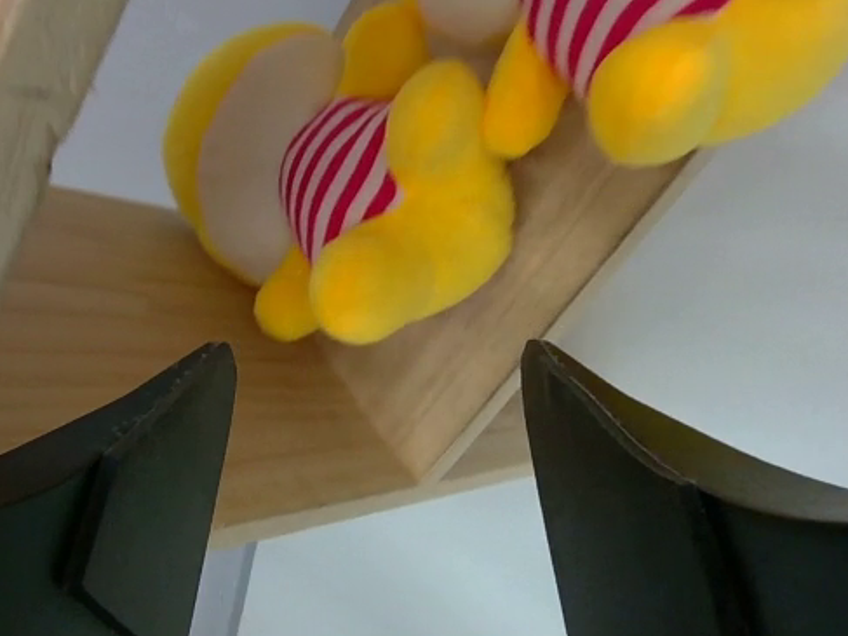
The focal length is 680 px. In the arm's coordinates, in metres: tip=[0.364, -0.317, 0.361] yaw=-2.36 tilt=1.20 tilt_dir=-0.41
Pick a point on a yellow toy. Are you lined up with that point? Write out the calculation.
Yellow toy: pixel (336, 180)
Where the gripper would land, going straight down: (786, 380)
Gap right in the picture: about -0.072 m
Gap up in the picture: about 0.070 m
Picture right, in the arm's axes = (cos(yaw), sin(yaw)) = (cos(-2.36), sin(-2.36)) = (-0.710, -0.704)
Picture up, in the arm's axes = (-sin(yaw), cos(yaw)) = (0.704, -0.710)
Move = gap right * picture right + gap up * picture up = -0.072 * (-0.710, -0.704) + 0.070 * (0.704, -0.710) = (0.100, 0.001) m
New position = tip + move = (0.364, -0.317) + (0.100, 0.001) = (0.464, -0.316) m
Distance to move = sqrt(0.100^2 + 0.001^2) = 0.100 m
Lined up (within 0.02 m)? 0.100 >= 0.02, so no
